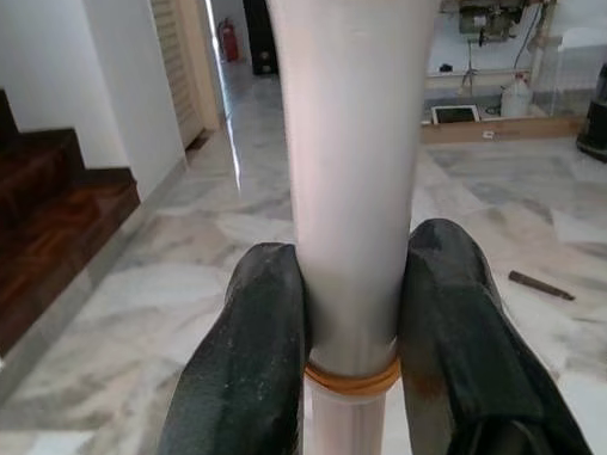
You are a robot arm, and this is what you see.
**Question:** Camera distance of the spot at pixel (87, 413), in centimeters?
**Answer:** 105.7 cm

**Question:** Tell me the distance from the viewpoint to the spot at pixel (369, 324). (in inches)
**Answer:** 3.5 in

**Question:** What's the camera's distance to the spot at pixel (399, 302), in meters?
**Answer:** 0.090 m

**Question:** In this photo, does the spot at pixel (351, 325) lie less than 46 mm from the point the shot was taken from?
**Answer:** No

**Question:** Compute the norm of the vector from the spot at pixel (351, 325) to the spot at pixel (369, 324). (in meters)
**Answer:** 0.003 m

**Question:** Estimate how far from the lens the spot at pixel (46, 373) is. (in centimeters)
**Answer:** 118.6 cm

